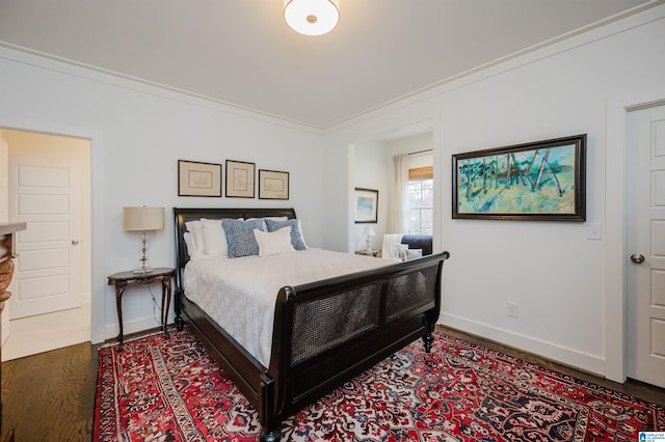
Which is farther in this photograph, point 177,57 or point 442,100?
point 442,100

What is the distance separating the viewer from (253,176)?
415 centimetres

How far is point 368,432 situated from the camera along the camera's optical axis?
175 centimetres

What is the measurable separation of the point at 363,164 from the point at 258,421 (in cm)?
475

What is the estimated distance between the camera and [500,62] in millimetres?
2826

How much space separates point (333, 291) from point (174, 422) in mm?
1310

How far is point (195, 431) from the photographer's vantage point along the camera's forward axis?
1.76 metres

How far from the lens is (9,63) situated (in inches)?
103

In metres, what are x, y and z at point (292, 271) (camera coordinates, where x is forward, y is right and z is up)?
(2.40, -0.33, -0.41)

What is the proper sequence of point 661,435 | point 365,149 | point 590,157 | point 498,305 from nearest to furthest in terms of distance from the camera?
point 661,435 → point 590,157 → point 498,305 → point 365,149

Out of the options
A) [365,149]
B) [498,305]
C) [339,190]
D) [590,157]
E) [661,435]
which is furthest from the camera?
[365,149]

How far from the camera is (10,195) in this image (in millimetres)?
3436

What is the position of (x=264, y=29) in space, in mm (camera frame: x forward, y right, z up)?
(2334, -542, 1527)

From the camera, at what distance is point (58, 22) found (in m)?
2.26

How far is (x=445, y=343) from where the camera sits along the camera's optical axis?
290 cm

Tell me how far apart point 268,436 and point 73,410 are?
56.0 inches

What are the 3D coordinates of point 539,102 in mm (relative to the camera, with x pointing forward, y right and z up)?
(2639, 1867, 1071)

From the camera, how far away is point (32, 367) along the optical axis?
2.45 metres

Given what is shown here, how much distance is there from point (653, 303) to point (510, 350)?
1.10 m

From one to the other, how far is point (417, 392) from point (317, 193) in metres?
3.44

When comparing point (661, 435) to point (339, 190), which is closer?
point (661, 435)

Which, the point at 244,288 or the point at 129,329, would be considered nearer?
the point at 244,288

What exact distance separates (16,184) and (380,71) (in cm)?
443
